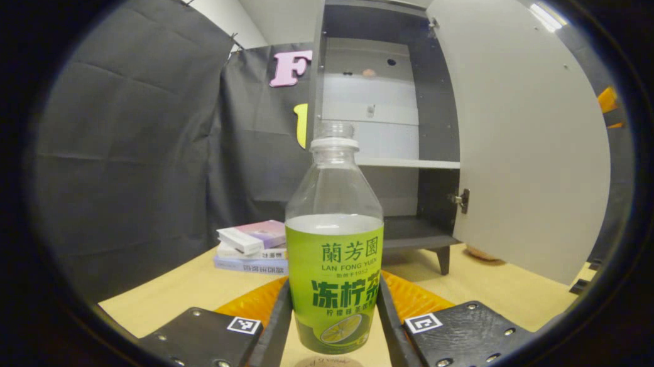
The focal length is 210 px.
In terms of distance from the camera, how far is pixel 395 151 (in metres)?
0.706

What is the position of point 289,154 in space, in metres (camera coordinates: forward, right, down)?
(1.055, -0.200, -0.179)

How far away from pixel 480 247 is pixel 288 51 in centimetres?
163.4

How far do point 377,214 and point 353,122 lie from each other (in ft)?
2.143

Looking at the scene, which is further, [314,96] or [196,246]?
[196,246]

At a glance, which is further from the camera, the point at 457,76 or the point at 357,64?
the point at 357,64

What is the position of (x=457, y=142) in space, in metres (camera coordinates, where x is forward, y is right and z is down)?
(0.435, 0.340, -0.117)

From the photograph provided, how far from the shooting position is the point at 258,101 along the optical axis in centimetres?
109.5

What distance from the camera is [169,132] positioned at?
29.29 inches

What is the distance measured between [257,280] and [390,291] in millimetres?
469

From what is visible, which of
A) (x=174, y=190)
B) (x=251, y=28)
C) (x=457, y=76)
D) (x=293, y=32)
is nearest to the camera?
(x=457, y=76)

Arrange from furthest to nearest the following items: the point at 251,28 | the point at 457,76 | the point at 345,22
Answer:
the point at 251,28
the point at 345,22
the point at 457,76

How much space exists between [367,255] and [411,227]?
0.524 metres

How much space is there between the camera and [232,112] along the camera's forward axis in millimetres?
1059

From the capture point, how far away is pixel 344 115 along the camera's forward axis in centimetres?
69.4

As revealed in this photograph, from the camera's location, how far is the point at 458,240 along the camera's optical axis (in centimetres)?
40.3

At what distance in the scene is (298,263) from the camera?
0.099m

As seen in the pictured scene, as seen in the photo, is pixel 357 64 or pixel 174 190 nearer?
pixel 357 64

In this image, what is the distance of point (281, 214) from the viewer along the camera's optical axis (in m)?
1.031

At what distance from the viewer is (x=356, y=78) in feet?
2.263

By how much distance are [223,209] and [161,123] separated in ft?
2.109

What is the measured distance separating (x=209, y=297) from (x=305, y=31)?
140.98 inches

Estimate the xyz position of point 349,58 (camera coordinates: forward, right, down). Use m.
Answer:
(0.686, 0.095, -0.593)
